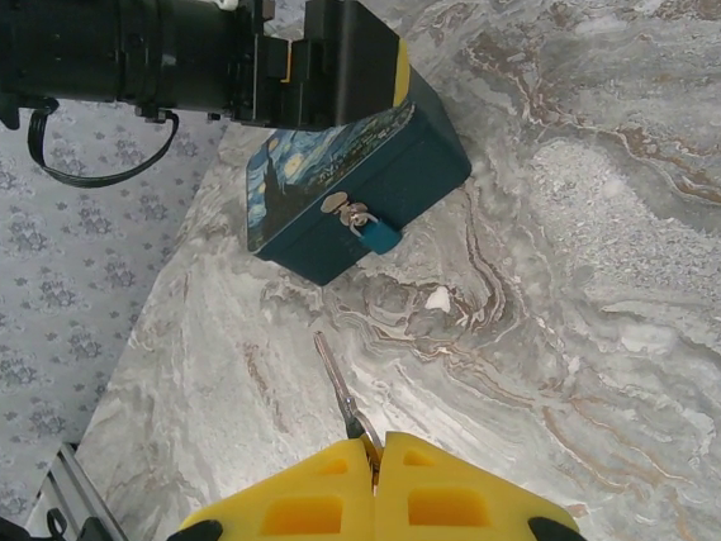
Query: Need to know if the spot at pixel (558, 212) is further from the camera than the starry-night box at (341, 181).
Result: Nope.
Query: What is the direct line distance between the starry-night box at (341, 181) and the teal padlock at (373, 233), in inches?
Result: 2.1 inches.
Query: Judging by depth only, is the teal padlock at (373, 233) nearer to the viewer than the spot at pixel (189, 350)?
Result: Yep.
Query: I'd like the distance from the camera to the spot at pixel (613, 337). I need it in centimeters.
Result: 24.6 centimeters.
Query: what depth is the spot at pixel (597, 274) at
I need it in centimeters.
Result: 26.5 centimeters.
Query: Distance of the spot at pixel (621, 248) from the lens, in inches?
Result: 10.3 inches.
